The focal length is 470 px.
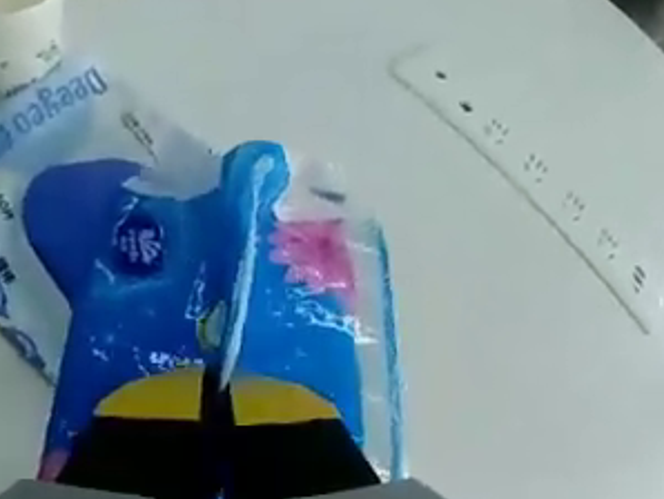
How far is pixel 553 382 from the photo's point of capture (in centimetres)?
25.1

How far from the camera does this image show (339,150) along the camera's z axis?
0.906 feet

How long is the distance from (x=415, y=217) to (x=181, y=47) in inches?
7.25

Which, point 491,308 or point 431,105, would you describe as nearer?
point 491,308

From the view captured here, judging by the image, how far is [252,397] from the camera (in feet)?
0.315

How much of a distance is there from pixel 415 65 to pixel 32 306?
30.6 centimetres

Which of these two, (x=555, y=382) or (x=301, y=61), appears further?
(x=301, y=61)

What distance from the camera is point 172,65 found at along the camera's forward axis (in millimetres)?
267

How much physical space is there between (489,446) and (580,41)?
487mm

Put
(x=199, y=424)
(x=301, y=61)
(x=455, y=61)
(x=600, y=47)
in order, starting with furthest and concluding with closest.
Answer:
(x=600, y=47), (x=455, y=61), (x=301, y=61), (x=199, y=424)

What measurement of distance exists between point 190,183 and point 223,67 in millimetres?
106

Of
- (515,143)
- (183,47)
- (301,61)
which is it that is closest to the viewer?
(183,47)

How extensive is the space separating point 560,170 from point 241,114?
0.249 metres

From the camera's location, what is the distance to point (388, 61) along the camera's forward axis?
33.4 centimetres

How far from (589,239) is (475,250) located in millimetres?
115

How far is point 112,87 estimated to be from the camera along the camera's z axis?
0.225m

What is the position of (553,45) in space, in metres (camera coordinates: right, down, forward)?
(0.258, -0.206, 0.449)

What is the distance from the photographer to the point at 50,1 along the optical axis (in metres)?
0.160

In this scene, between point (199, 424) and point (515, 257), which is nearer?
point (199, 424)

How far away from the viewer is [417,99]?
12.70 inches

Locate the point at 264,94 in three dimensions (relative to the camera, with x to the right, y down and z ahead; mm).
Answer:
(-41, -96, 278)

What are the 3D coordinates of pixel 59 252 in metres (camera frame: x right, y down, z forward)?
(-0.118, 0.005, 0.182)

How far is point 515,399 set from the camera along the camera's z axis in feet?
0.783
